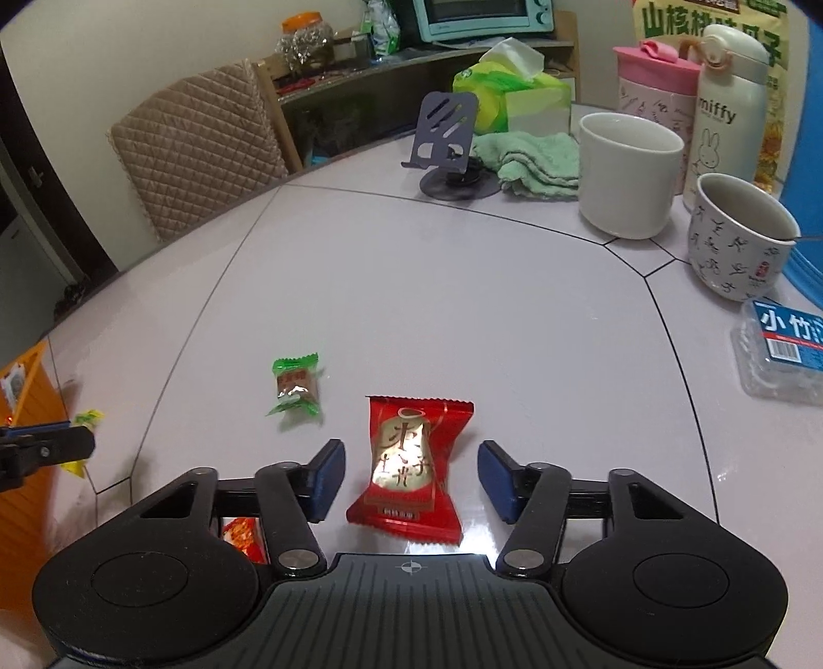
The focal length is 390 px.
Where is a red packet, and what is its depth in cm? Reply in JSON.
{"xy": [407, 500], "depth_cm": 15.8}
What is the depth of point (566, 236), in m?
0.28
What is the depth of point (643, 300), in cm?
22.9
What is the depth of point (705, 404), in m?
0.17
